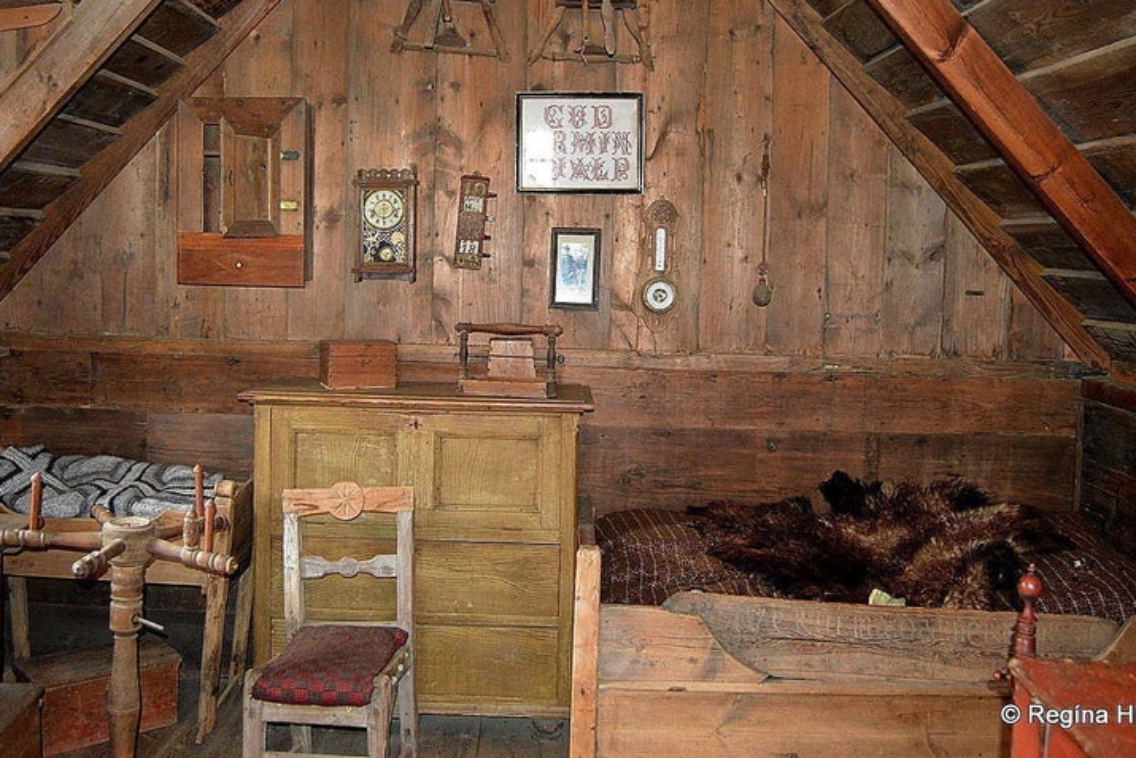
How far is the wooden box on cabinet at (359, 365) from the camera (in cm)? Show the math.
Edges: (319, 365), (398, 365)
Real span ≈ 26.1 cm
Span in pixels = 398 - 319 = 79 px
Focal length ≈ 950 px
Depth = focal length * real span / span in pixels = 950 * 26.1 / 79 = 313.9 cm
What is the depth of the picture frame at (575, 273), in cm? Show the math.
Edges: (576, 227), (573, 308)
Real span ≈ 30.0 cm
Span in pixels = sqrt((576 - 573)^2 + (308 - 227)^2) = 81 px
Depth = focal length * real span / span in pixels = 950 * 30.0 / 81 = 351.9 cm
